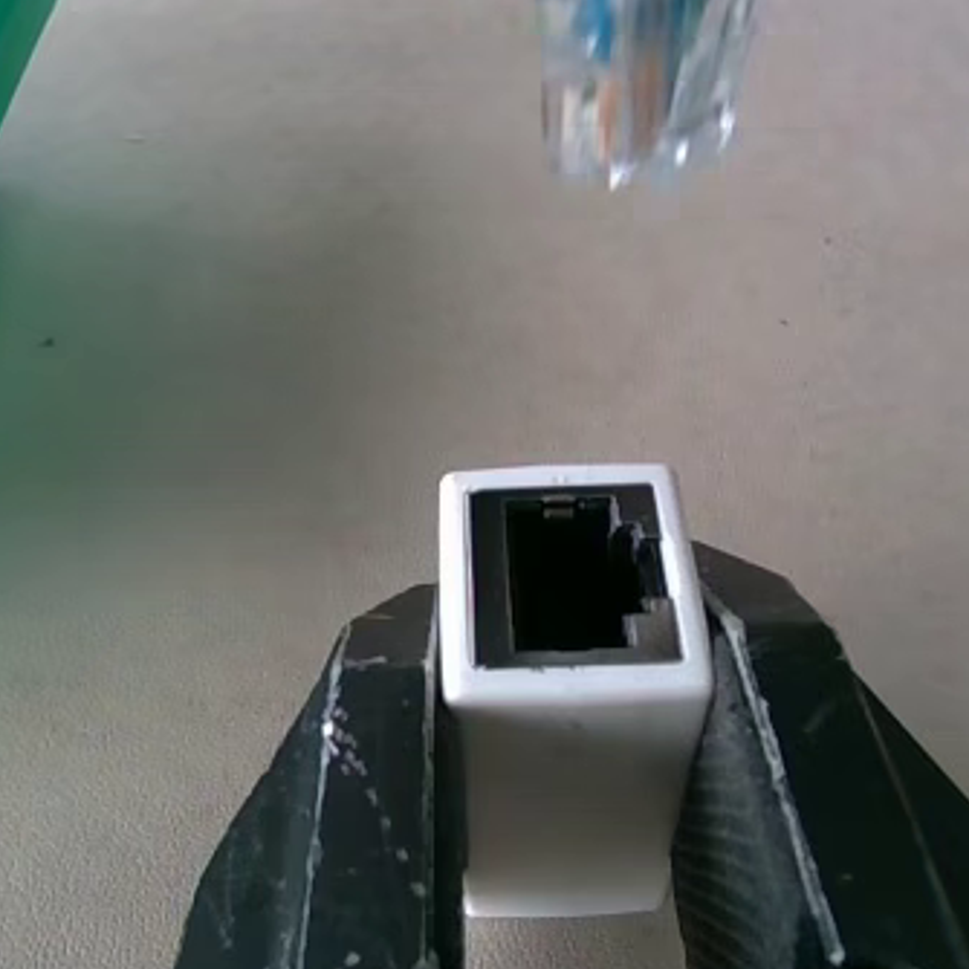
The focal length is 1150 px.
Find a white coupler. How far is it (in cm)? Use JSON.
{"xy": [568, 672], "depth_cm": 7.6}
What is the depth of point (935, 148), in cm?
16.4
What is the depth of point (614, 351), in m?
0.141
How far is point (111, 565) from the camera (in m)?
0.125
